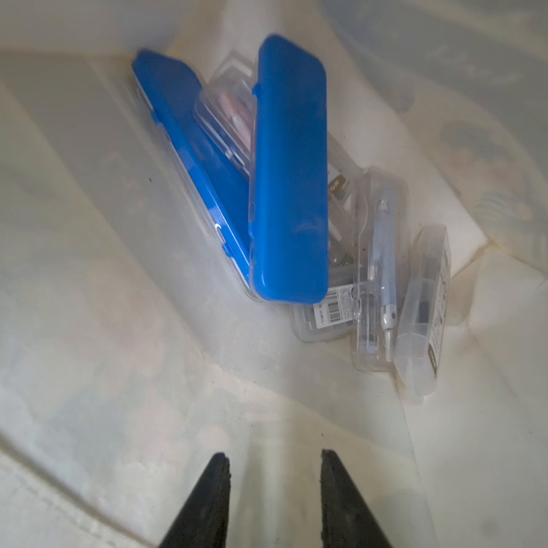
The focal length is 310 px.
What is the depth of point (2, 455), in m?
0.09
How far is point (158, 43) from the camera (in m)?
0.19
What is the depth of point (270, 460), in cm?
14.8
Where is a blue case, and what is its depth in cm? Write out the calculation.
Location: (287, 181)
Endpoints: (288, 302), (292, 43)
Apparent size = sqrt((292 - 288)**2 + (302 - 43)**2) = 259 px
Real size ~ 15.7 cm
Depth = focal length * real size / apparent size = 310 * 15.7 / 259 = 18.8 cm
